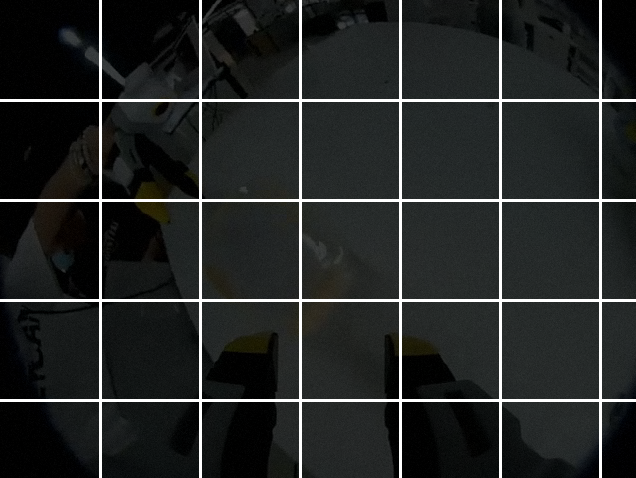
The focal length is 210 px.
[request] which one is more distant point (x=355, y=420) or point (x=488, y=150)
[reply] point (x=488, y=150)
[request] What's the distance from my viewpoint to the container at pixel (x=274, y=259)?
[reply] about 28.8 cm
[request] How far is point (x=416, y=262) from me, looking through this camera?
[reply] about 20.6 cm
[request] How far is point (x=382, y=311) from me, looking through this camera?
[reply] about 20.4 cm
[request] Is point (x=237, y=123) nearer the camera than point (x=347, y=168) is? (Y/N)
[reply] N
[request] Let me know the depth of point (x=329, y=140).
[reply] about 32.7 cm
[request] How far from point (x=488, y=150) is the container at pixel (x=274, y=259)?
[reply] about 33.8 cm
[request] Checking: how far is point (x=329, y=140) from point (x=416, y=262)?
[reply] about 23.7 cm
